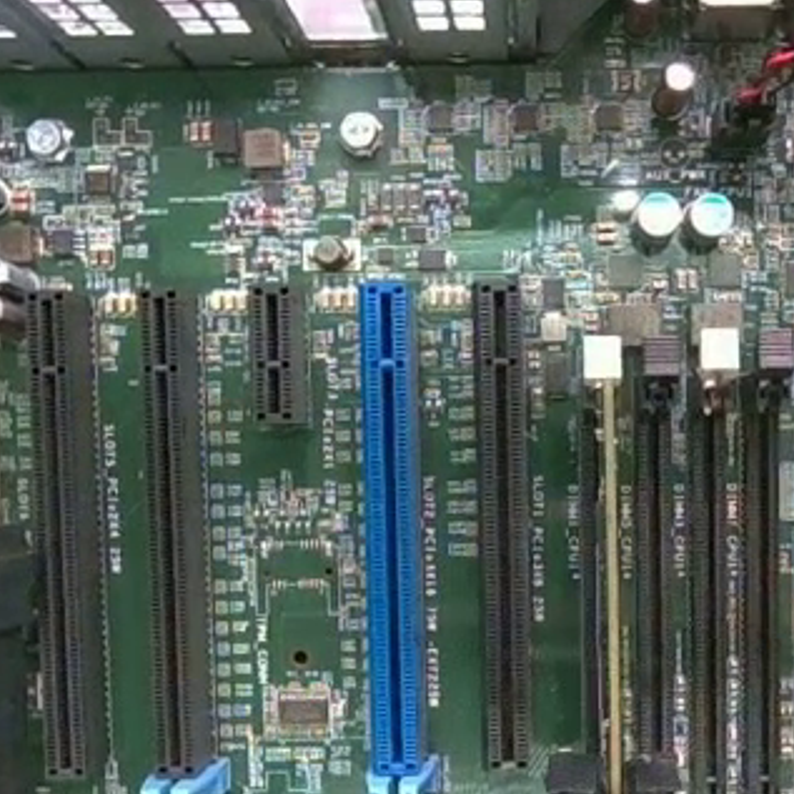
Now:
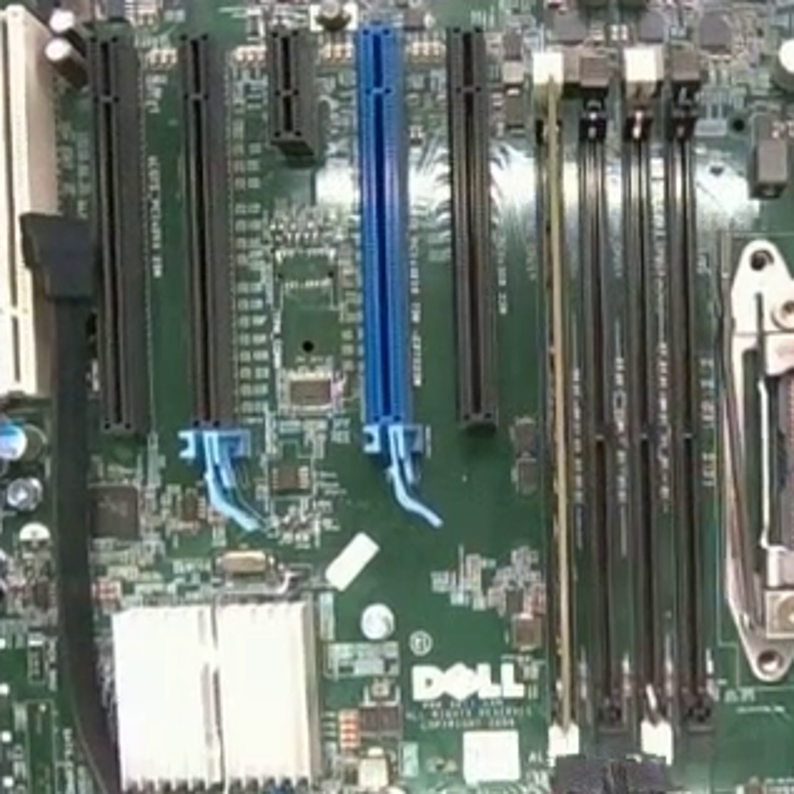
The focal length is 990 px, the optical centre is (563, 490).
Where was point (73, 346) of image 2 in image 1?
[8, 677]
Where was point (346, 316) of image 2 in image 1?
[347, 624]
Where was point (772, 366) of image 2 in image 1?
out of view
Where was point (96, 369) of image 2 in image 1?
[40, 684]
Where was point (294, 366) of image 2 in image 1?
[283, 682]
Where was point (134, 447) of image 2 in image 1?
[88, 783]
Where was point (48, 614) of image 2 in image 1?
out of view
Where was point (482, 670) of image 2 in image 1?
out of view
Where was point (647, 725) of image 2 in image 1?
out of view
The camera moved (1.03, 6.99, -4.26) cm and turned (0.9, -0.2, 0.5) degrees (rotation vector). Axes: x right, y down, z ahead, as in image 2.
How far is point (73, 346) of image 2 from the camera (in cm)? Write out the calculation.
In image 1: (8, 677)
Lens distortion: small
With the camera's turn undone = (8, 677) rotated by (-0.9, 0.2, -0.5) degrees = (13, 698)
Shift in y = 698 - 346 = 352 px
Pixels from centre = 698 - 490 = 208 px
Depth = (focal length × move down - pixels from centre × move ahead) / shift = (990 × 6.99 - 208 × (-4.26)) / 352 = (6920.1 - (-886.08)) / 352 = 7806.18 / 352 = 22.2 cm
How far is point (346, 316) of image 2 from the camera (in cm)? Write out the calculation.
In image 1: (347, 624)
Lens distortion: small
With the camera's turn undone = (347, 624) rotated by (-0.9, 0.2, -0.5) degrees = (351, 642)
Shift in y = 642 - 316 = 326 px
Pixels from centre = 642 - 490 = 152 px
Depth = (focal length × move down - pixels from centre × move ahead) / shift = (990 × 6.99 - 152 × (-4.26)) / 326 = (6920.1 - (-647.52)) / 326 = 7567.62 / 326 = 23.2 cm
